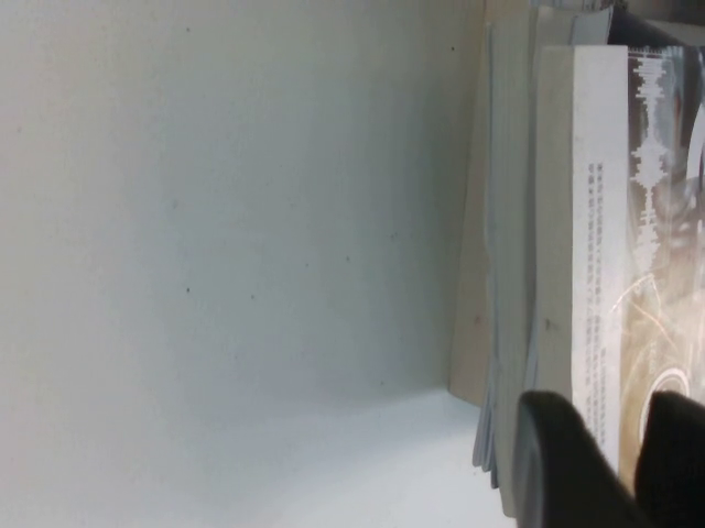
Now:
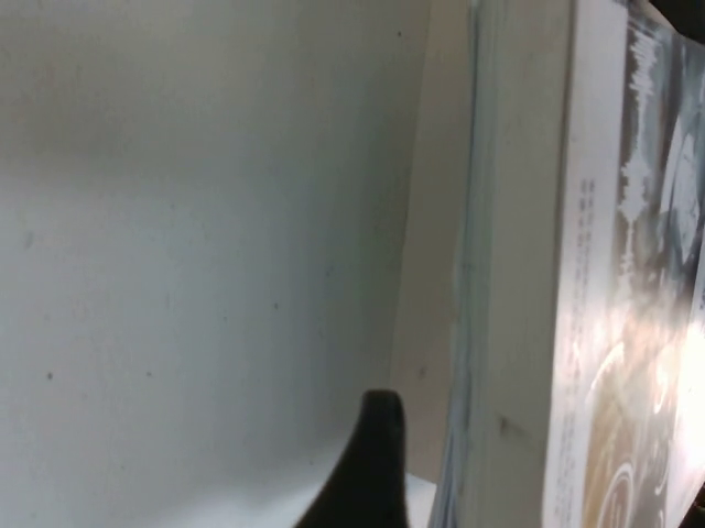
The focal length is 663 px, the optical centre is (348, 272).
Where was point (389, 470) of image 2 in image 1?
on the gripper
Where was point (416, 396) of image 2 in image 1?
[458, 340]
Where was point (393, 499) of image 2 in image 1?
on the gripper
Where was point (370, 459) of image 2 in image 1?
on the gripper
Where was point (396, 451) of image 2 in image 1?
on the gripper
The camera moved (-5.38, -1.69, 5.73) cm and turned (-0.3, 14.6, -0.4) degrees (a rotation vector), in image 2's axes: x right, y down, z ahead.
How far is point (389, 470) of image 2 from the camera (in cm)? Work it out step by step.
In image 1: it moves with the camera, so can't triangulate
Estimated depth ≈ 8.4 cm
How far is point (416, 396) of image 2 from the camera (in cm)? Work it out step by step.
In image 1: (458, 340)
Lens distortion: small
Without the rotation = (458, 340) rotated by (0.3, -14.6, 0.4) degrees = (287, 336)
Disparity in x = 287 − 416 = -129 px
Pixels from centre = 287 − 348 = -61 px
Depth = (focal length × move right − pixels from centre × move ahead) ÷ disparity = (663 × (-5.38) − (-61) × 5.73) ÷ (-129) = (-3566.94 − (-349.53)) ÷ (-129) = -3217.41 ÷ (-129) = 24.9 cm
